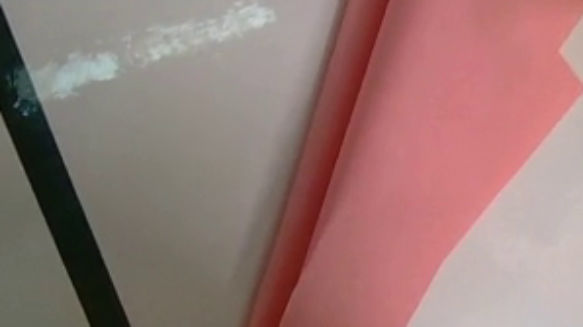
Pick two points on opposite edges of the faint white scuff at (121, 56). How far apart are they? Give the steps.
True size ≈ 2.9 cm
Edge pixels: (17, 94), (263, 5)
Size in the image = √((263 - 17)² + (94 - 5)²) = 262 px
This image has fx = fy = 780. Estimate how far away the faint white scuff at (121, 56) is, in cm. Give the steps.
Depth = focal length · true size / size in the image = 780 · 2.9 / 262 = 8.6 cm
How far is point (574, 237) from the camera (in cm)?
12.5
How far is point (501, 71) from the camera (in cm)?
11.3
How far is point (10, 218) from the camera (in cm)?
7.9
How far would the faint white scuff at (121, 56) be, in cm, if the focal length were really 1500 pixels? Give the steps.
Depth = focal length · true size / size in the image = 1500 · 2.9 / 262 = 16.6 cm
